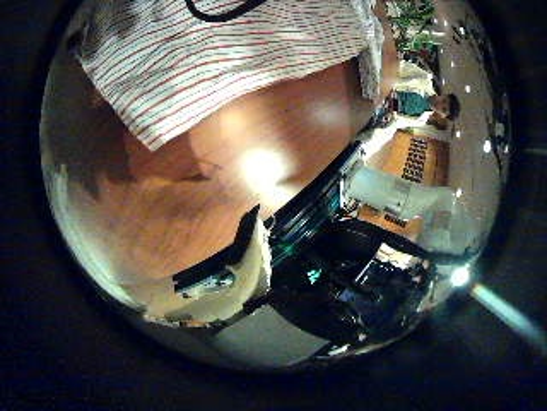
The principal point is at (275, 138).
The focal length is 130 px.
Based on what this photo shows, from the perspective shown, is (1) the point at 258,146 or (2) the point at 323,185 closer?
(1) the point at 258,146

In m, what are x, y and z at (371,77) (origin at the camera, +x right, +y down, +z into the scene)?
(0.141, -0.089, 0.150)

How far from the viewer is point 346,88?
0.445 ft

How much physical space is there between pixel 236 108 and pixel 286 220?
228 millimetres

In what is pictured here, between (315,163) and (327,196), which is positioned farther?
(327,196)

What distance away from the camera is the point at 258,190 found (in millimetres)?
95

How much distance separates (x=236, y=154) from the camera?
0.079m

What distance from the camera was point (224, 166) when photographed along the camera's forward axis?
76mm

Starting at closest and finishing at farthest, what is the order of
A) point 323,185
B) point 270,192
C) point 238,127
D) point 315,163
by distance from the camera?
point 238,127 → point 270,192 → point 315,163 → point 323,185

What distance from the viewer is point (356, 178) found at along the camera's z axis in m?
0.286

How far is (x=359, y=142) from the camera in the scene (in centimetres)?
32.1

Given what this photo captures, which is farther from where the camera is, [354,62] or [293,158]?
[354,62]

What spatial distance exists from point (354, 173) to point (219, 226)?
325mm

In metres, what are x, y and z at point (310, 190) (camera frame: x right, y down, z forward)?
(0.073, 0.109, 0.255)

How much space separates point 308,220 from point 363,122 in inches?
8.92

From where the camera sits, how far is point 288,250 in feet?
0.781

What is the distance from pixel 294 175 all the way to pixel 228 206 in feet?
0.202

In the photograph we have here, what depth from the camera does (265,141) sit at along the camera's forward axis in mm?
89

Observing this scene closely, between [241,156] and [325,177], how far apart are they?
0.242 meters

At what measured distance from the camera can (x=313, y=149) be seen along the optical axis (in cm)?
12.1

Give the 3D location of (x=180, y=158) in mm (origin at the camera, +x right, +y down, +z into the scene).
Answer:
(-52, 11, 61)

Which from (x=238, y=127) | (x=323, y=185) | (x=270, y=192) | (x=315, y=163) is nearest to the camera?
(x=238, y=127)

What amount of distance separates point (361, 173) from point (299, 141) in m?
0.280
